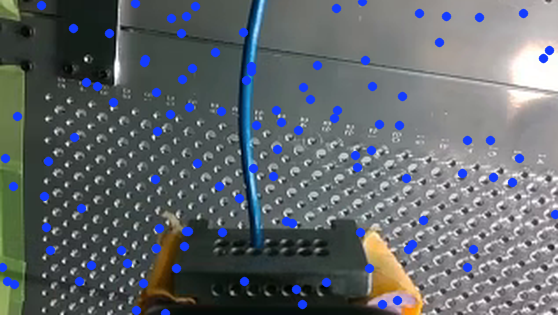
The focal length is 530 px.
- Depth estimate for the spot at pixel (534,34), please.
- 0.428 metres.
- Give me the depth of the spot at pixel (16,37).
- 0.466 metres.
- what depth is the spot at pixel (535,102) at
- 0.441 metres.
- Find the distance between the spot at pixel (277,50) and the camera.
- 0.449 metres.
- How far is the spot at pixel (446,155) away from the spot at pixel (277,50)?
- 0.169 metres.
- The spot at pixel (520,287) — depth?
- 0.482 metres.
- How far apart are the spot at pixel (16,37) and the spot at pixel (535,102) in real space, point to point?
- 0.444 metres.
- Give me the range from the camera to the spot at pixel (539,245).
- 0.471 metres.
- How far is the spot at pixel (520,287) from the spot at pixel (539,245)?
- 0.043 metres.
